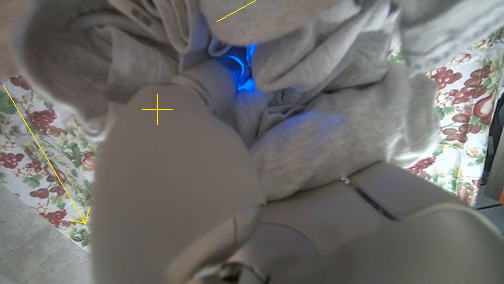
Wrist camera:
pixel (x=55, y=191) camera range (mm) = 727
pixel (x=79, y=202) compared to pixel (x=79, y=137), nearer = pixel (x=79, y=137)
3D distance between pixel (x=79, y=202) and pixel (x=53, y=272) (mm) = 306
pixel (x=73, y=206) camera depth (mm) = 739
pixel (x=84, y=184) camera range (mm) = 683
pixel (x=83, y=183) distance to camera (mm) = 682
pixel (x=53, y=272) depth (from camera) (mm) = 739
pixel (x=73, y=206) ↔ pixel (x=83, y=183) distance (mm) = 148
